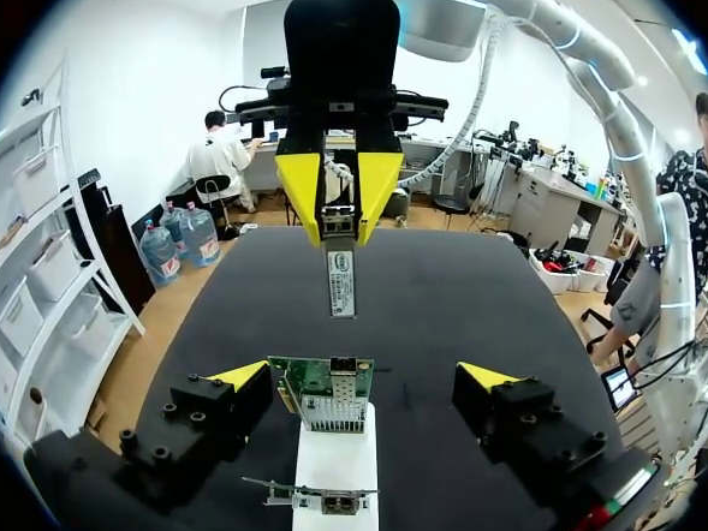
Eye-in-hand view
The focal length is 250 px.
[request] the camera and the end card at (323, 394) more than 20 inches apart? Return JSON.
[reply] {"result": false}
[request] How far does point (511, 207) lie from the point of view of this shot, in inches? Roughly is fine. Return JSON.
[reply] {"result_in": 86}
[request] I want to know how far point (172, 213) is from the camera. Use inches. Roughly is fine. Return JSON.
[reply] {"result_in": 64}
